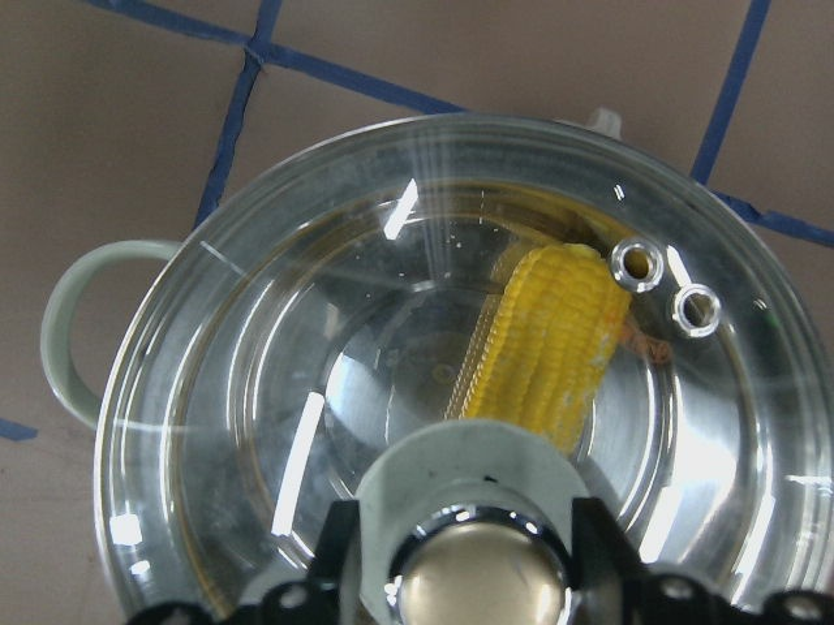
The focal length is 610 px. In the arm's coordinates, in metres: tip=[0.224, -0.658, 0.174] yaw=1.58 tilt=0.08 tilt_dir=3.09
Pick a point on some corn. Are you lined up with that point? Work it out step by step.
Corn: at (545, 352)
Going straight down, the gripper lands at: (464, 530)
Gap right in the picture: about 0.038 m
Gap up in the picture: about 0.039 m
Picture right, in the arm's axes = (cos(yaw), sin(yaw)) = (cos(1.58), sin(1.58)) = (-0.009, 1.000)
Picture up, in the arm's axes = (-sin(yaw), cos(yaw)) = (-1.000, -0.009)
Move = gap right * picture right + gap up * picture up = 0.038 * (-0.009, 1.000) + 0.039 * (-1.000, -0.009) = (-0.039, 0.038) m
Target = tip + move = (0.224, -0.658) + (-0.039, 0.038) = (0.185, -0.620) m
Length of the move = sqrt((-0.039)^2 + 0.038^2) = 0.054 m
Lined up (within 0.02 m)? 0.054 >= 0.02, so no
